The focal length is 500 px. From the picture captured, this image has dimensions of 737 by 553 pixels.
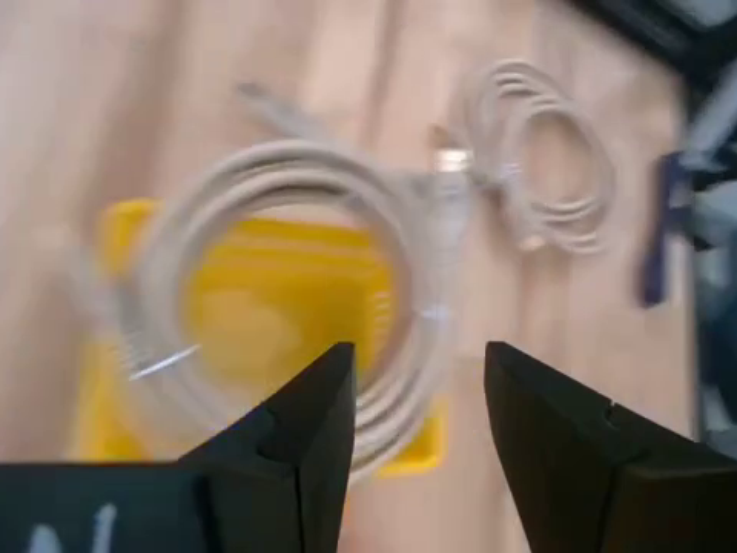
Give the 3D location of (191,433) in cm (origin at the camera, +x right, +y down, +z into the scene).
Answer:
(-5.7, 5.1, 16.1)

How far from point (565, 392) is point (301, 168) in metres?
0.12

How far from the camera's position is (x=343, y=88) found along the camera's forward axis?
1.072ft

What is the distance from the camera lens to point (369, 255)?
0.26 metres

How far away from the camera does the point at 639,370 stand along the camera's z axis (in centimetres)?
38.9

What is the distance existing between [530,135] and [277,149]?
29.0cm

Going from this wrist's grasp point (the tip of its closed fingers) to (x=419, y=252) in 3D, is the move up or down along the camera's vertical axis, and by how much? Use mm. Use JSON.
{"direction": "up", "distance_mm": 30}

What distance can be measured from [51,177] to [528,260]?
30.0 centimetres

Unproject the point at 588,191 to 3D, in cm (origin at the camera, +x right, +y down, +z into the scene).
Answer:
(18.5, -7.2, 41.3)

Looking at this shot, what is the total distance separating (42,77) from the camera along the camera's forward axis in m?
0.25

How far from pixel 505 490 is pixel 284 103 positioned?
10.97 inches

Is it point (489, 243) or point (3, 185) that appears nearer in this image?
point (3, 185)

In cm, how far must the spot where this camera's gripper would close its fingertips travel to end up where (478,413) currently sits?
22.4

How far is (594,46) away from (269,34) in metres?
0.32

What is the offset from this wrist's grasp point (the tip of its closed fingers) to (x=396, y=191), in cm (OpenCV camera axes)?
(-0.2, -5.2, 7.7)

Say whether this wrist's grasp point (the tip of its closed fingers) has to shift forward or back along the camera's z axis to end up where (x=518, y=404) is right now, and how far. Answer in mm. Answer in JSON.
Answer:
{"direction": "back", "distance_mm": 23}

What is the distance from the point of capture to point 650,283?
40.7cm

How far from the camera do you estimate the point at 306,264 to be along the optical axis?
264 millimetres

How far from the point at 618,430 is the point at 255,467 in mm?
48

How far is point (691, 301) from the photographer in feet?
1.45

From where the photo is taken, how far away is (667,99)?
0.50 meters

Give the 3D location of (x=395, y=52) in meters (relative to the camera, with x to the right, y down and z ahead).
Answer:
(0.019, -0.159, 0.354)

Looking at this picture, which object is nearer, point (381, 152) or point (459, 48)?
point (381, 152)

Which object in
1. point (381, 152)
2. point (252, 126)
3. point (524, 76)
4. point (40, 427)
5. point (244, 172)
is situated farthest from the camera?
point (524, 76)

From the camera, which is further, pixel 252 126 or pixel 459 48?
pixel 459 48

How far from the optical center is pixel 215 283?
0.26 m

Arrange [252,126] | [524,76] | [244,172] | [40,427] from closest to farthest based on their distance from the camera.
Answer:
[244,172]
[40,427]
[252,126]
[524,76]
